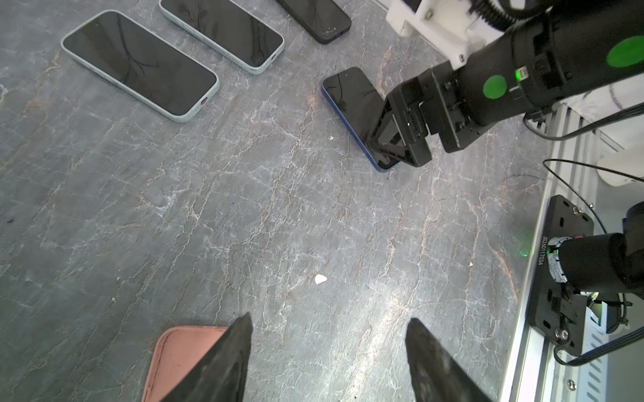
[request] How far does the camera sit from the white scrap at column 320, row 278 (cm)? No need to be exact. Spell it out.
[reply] Twenty-four centimetres
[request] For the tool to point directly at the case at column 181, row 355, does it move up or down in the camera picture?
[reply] Down
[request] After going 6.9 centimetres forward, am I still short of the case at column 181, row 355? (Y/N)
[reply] N
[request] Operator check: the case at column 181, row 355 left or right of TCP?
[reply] Left
